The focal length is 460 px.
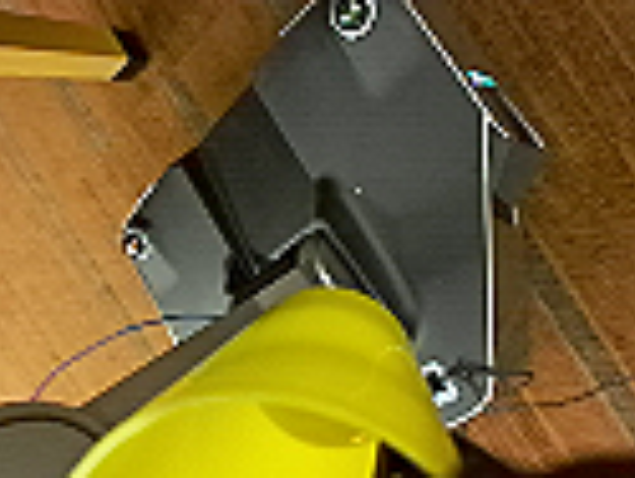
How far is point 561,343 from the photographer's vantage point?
80.5 cm

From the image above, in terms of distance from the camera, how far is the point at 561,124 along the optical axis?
70.4 cm

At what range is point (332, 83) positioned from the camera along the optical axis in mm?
568

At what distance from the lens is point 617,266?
72.7cm

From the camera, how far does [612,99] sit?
0.664 meters

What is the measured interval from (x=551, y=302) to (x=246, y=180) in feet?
1.869

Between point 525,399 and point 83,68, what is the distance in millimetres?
1086

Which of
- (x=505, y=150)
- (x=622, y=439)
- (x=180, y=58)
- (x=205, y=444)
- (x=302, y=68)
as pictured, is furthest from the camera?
(x=180, y=58)

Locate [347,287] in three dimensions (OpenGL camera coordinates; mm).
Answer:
(37, -58, -545)

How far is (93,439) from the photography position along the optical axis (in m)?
0.317

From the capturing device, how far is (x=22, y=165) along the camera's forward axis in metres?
1.387

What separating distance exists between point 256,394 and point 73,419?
280 mm

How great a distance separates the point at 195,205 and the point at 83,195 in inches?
28.16

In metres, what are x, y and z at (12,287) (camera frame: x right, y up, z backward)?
(-1.025, -0.164, -1.624)

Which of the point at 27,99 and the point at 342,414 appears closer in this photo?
the point at 342,414

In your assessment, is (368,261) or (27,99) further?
(27,99)

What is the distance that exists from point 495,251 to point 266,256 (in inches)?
13.70

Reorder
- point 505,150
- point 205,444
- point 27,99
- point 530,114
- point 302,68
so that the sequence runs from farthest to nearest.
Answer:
point 27,99 → point 530,114 → point 302,68 → point 505,150 → point 205,444

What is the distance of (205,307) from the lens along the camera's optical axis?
2.530 ft

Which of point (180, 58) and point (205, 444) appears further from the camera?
point (180, 58)

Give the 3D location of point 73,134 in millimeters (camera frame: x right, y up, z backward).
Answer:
(-631, 272, -1241)

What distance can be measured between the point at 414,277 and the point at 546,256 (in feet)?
1.173

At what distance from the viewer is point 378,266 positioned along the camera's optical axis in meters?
0.559
